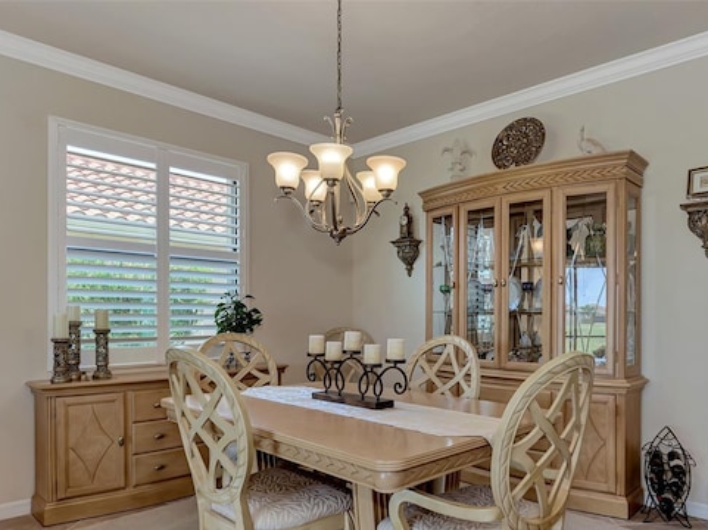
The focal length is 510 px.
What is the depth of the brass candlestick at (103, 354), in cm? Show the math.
Edges: (102, 329), (102, 379)
Physical size ≈ 30.2 cm
Size in the image = 379 - 329 = 50 px
Depth = focal length · physical size / size in the image = 510 · 30.2 / 50 = 308.0 cm
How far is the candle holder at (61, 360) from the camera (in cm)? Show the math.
Edges: (60, 338), (60, 383)
Physical size ≈ 25.9 cm
Size in the image = 383 - 338 = 45 px
Depth = focal length · physical size / size in the image = 510 · 25.9 / 45 = 293.5 cm
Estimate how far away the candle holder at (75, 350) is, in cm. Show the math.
Edges: (74, 320), (75, 381)
Physical size ≈ 36.1 cm
Size in the image = √((75 - 74)² + (381 - 320)²) = 61 px
Depth = focal length · physical size / size in the image = 510 · 36.1 / 61 = 301.8 cm
